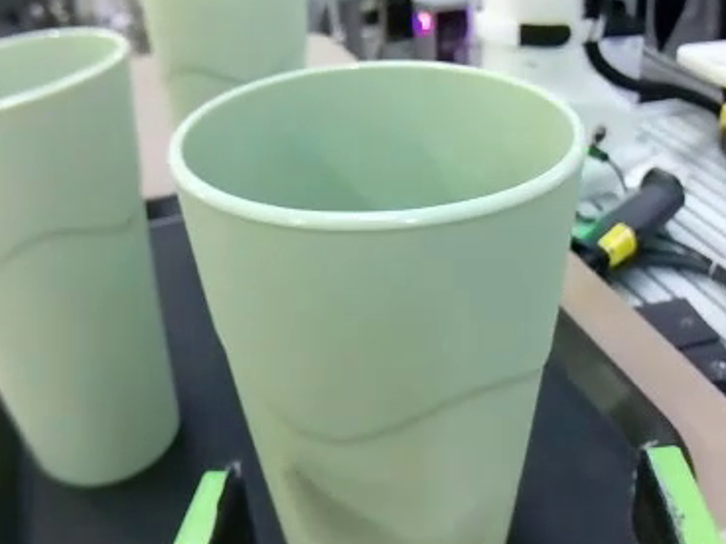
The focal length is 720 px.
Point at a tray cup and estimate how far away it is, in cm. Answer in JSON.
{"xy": [225, 14], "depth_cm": 31.8}
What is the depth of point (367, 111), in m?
0.184
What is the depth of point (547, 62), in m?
0.721
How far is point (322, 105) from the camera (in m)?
0.181
